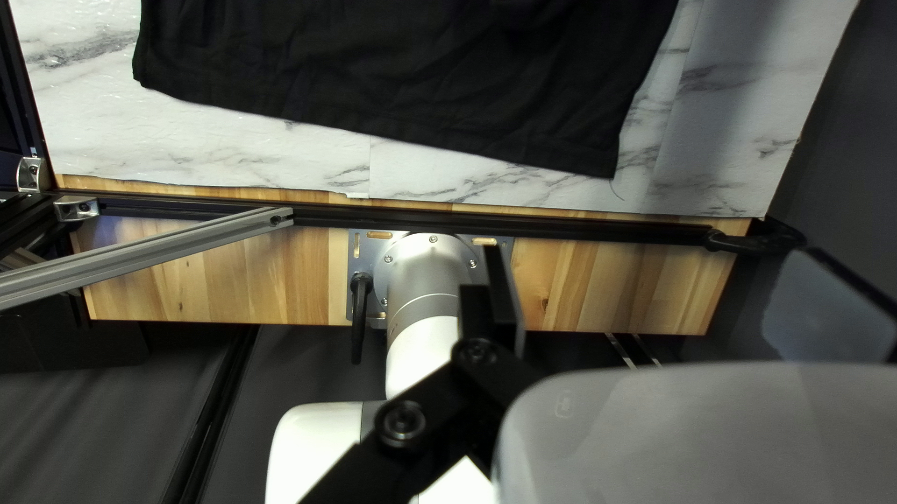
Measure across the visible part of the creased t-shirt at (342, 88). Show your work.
Physical size ≈ 46.1 cm
Edges: (153, 88), (637, 88)
Apparent size = 637 − 153 = 484 px
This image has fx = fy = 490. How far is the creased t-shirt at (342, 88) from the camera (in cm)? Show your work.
Depth = focal length × physical size / apparent size = 490 × 46.1 / 484 = 46.7 cm
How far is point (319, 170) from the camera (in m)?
0.505
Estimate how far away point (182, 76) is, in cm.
44.9
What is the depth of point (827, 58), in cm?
49.7
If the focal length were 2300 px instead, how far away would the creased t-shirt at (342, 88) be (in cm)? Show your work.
Depth = focal length × physical size / apparent size = 2300 × 46.1 / 484 = 219.1 cm
